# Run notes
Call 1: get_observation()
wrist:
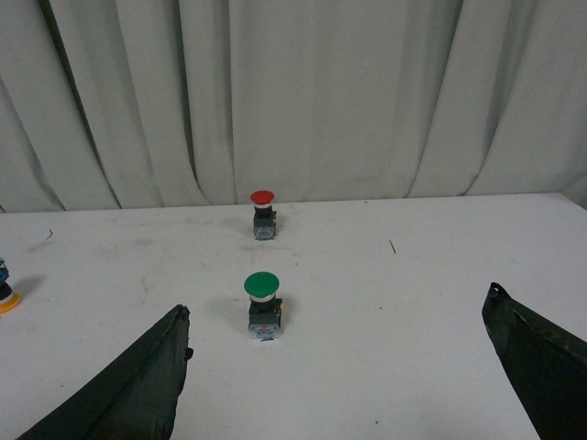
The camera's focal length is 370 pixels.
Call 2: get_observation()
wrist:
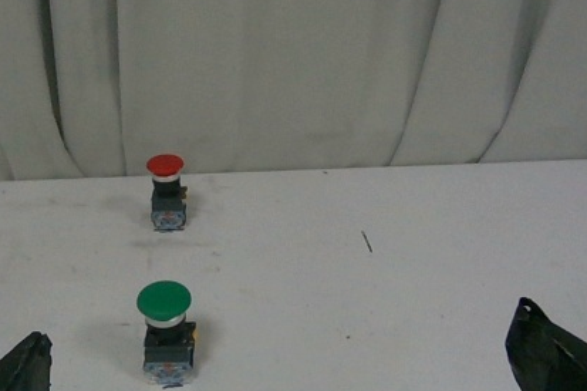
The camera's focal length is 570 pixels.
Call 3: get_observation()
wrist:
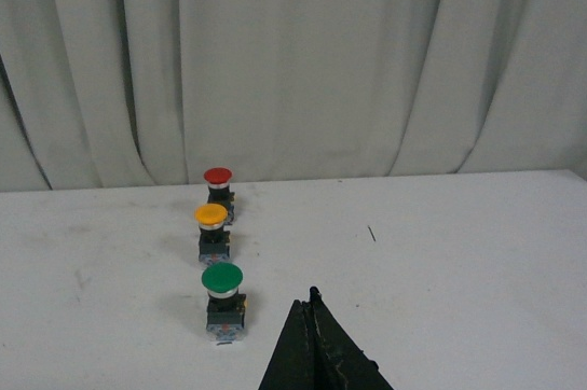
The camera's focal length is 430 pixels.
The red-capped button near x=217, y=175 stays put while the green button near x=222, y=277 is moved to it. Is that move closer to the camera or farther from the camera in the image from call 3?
farther
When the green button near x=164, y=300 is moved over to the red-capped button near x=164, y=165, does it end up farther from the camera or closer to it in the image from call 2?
farther
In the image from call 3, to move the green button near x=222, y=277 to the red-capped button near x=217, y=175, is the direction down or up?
up
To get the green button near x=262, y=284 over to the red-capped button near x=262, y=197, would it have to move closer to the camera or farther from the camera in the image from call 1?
farther
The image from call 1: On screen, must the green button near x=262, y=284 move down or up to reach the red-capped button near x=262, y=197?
up
